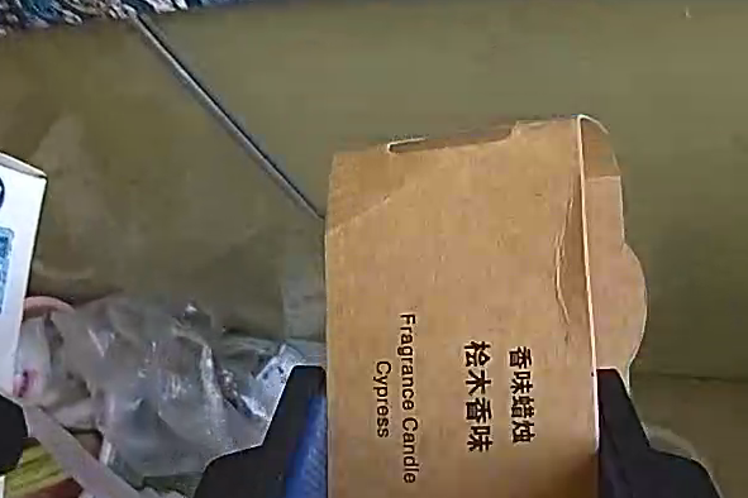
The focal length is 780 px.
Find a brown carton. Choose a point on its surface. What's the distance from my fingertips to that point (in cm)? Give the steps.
Where the fingertips would meet: pixel (452, 416), depth ~ 12.9 cm
Brown carton: pixel (485, 274), depth ~ 11.2 cm
Forward = object depth - fingertip depth = 11.2 - 12.9 = -1.7 cm
Right of the fingertips ~ 0.5 cm
Down from the fingertips ~ -2.6 cm
Distance = sqrt(forward**2 + right**2 + down**2) = sqrt((-1.7)**2 + 0.5**2 + (-2.6)**2) = 3.1 cm
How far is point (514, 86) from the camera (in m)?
0.32
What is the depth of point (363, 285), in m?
0.12
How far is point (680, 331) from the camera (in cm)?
62.0
